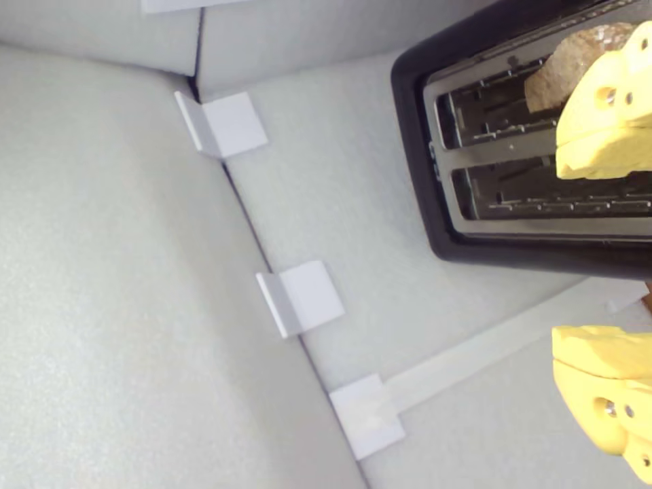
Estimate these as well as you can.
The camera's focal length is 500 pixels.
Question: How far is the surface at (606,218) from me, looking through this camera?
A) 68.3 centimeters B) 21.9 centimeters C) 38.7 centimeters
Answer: C)

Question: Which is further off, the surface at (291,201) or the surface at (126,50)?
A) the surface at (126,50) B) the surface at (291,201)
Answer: B)

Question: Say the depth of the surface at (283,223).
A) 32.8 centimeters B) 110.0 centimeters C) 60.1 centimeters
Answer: C)

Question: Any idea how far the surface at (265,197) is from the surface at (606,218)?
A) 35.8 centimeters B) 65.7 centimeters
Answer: A)

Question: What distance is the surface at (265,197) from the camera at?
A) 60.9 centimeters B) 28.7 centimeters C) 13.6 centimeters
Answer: A)

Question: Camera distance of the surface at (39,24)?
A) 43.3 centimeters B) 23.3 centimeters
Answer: A)

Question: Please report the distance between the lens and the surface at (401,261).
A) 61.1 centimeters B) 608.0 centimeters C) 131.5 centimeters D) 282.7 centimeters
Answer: A)

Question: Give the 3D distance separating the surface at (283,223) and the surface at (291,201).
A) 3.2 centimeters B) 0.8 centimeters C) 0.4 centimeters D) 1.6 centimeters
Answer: A)

